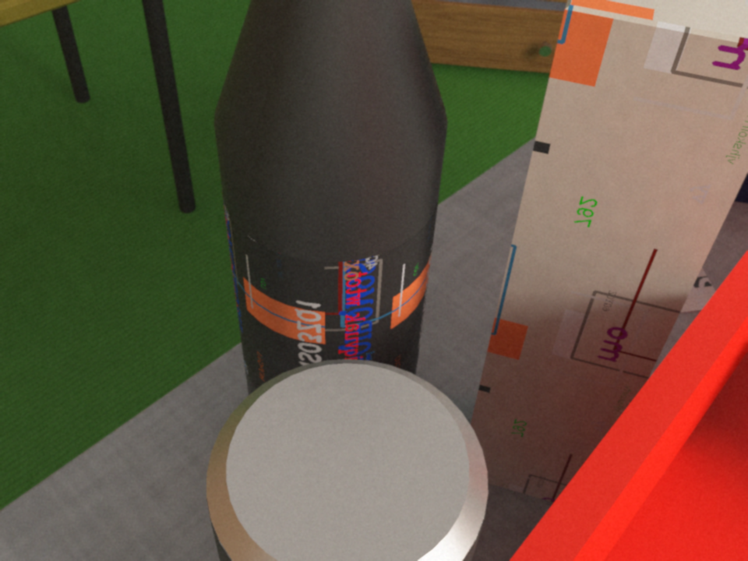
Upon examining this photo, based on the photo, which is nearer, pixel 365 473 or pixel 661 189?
pixel 365 473

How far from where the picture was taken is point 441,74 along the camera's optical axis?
174.1 cm

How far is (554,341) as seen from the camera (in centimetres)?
24.0

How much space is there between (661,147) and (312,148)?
0.252 ft

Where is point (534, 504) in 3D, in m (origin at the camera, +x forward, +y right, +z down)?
(0.301, 0.057, 0.079)

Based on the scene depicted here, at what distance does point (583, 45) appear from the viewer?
172 mm

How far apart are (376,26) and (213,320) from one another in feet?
3.747

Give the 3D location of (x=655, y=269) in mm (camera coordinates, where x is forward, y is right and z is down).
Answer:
(210, 69, -3)

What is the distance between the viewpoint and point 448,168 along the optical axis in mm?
1548

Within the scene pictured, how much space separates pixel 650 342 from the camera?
22.8 centimetres

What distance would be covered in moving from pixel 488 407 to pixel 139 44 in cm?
167.4

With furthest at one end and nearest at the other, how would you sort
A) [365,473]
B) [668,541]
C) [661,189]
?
[668,541]
[661,189]
[365,473]

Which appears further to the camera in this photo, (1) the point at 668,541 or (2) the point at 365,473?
(1) the point at 668,541

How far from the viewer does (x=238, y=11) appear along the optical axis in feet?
6.131

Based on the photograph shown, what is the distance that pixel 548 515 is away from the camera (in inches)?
6.62

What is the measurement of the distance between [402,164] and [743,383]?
203mm

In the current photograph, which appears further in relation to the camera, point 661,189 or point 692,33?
point 661,189

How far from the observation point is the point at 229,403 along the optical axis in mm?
324

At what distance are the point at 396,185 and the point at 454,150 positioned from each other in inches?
55.19

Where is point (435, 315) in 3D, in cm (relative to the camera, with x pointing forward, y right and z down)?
(35.7, 2.6, 1.4)

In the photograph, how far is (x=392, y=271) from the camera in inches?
8.98

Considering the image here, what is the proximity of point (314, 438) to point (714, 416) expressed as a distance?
0.711 ft

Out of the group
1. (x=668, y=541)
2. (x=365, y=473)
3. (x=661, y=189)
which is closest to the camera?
(x=365, y=473)
